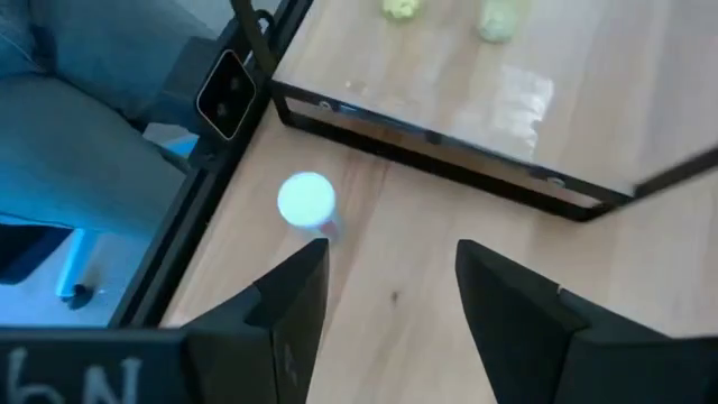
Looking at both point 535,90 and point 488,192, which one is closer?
point 535,90

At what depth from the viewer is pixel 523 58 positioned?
202 mm

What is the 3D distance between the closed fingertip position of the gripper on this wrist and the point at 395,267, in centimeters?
11.1

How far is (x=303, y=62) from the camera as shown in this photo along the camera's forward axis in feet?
0.684

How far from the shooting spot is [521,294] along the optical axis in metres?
0.074

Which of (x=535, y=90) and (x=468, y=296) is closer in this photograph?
(x=468, y=296)

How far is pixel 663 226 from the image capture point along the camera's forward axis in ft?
0.705

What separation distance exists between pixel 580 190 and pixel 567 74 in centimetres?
6.5

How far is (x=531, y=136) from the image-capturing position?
7.38 inches

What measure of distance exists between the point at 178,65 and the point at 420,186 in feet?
0.512

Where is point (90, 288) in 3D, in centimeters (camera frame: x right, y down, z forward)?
(-70.4, 23.2, 94.7)

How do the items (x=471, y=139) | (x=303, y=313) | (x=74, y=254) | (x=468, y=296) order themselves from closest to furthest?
1. (x=303, y=313)
2. (x=468, y=296)
3. (x=471, y=139)
4. (x=74, y=254)

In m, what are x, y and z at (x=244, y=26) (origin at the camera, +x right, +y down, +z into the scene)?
(-0.053, -0.081, 0.167)

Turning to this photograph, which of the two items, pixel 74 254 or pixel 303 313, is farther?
pixel 74 254

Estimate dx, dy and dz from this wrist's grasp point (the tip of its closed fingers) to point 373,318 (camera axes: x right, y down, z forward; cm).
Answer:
(-0.2, 4.9, 10.0)

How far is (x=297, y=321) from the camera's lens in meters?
0.072

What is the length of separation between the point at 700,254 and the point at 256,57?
0.273 metres

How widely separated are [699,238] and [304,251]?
0.243 m

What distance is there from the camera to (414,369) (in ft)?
0.656

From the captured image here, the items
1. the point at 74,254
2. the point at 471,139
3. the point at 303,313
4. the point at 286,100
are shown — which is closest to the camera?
the point at 303,313

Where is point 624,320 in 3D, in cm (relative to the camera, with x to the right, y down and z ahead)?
(4.7, 2.1, 6.4)

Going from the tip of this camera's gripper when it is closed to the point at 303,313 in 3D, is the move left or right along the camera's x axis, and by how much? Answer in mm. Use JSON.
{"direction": "left", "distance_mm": 22}

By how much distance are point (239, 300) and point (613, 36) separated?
24.2 centimetres

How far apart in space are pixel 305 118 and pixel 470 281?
16.0 centimetres

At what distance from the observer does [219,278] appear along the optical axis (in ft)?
0.727

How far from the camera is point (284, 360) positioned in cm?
6.3

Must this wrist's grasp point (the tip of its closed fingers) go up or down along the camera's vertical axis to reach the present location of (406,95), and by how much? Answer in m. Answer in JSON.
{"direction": "up", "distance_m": 0.076}
